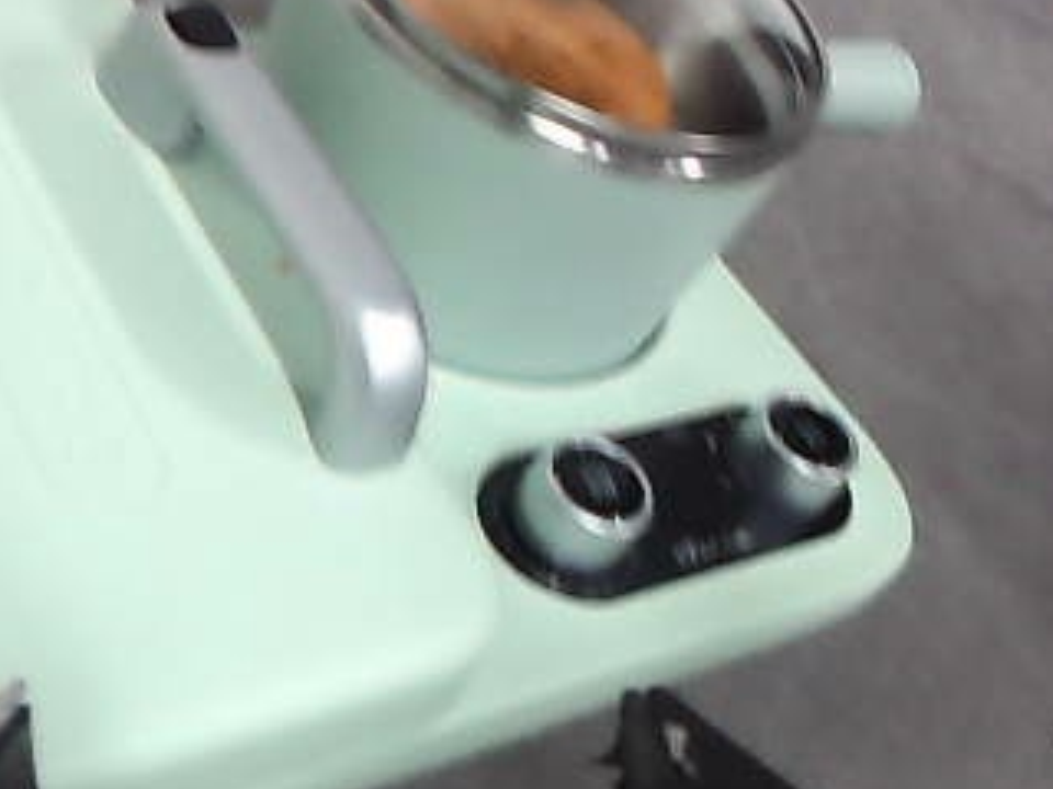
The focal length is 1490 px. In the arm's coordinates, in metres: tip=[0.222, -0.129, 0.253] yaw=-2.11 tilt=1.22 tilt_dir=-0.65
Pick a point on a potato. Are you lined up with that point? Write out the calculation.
Potato: pixel (531, 34)
Where the gripper would land if it went straight down: below the image
Gap right in the image ~ 0.080 m
Gap up in the image ~ 0.298 m
Image right, in the arm's axes = (cos(yaw), sin(yaw)) = (cos(-2.11), sin(-2.11)) = (-0.513, -0.858)
Image up, in the arm's axes = (-sin(yaw), cos(yaw)) = (0.858, -0.513)
Move = gap right * image right + gap up * image up = 0.080 * (-0.513, -0.858) + 0.298 * (0.858, -0.513) = (0.215, -0.222) m
Target = tip + move = (0.222, -0.129) + (0.215, -0.222) = (0.437, -0.351) m
Distance to move = sqrt(0.215**2 + (-0.222)**2) = 0.309 m
Lined up (within 0.02 m)? 0.309 >= 0.02, so no
